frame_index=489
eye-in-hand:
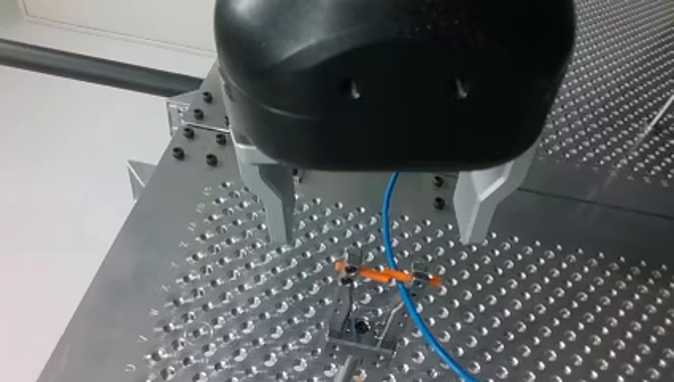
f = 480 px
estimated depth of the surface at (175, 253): 363 millimetres
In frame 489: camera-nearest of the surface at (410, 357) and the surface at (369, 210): the surface at (410, 357)
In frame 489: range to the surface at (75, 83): 1557 millimetres
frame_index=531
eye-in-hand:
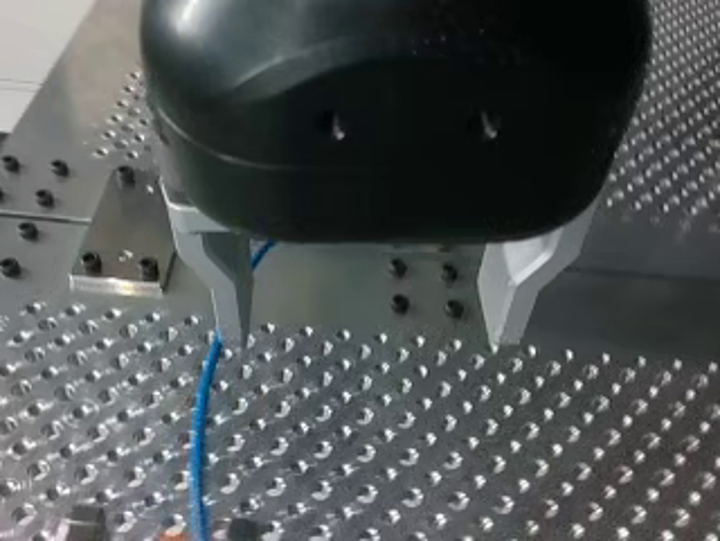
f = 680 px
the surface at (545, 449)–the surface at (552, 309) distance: 95 millimetres
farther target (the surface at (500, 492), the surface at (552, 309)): the surface at (552, 309)
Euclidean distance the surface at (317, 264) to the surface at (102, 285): 120 millimetres
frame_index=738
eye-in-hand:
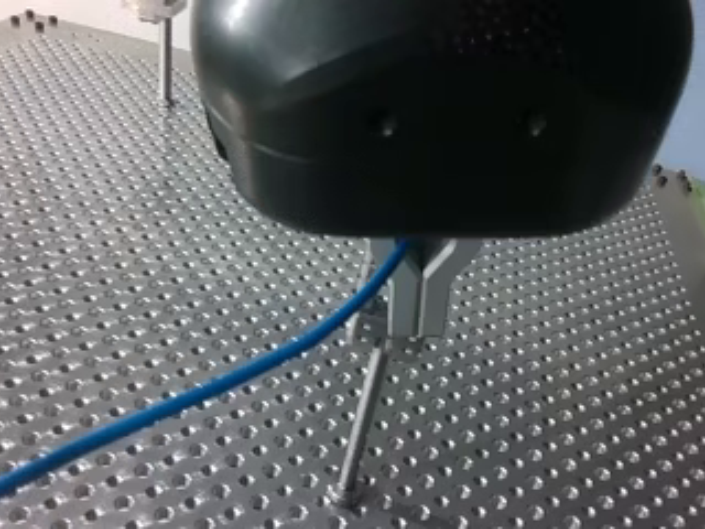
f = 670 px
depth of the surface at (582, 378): 448 millimetres
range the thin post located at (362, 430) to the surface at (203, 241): 247 millimetres
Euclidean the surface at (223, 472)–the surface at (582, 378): 248 millimetres
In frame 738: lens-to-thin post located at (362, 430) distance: 312 millimetres
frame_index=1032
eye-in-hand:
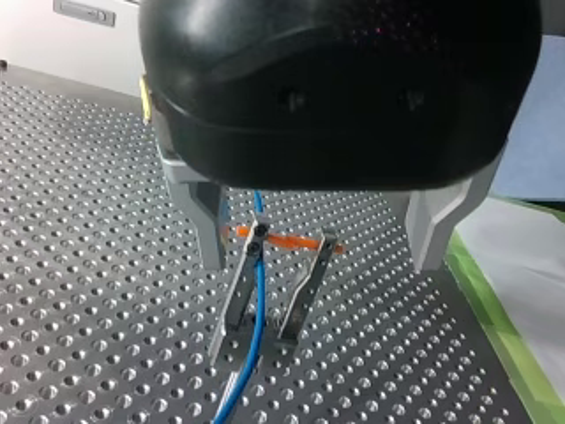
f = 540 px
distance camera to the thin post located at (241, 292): 189 millimetres
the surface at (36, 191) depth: 454 millimetres
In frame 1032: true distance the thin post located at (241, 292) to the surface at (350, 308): 271 millimetres
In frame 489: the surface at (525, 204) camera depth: 467 millimetres
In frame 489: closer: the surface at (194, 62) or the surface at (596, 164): the surface at (596, 164)
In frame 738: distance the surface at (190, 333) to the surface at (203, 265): 73 millimetres
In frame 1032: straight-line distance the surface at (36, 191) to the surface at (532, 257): 571 millimetres
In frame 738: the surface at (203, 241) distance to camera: 507 millimetres
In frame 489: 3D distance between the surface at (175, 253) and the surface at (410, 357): 188 millimetres
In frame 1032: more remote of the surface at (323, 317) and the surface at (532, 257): the surface at (532, 257)
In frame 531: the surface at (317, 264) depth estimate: 395 millimetres
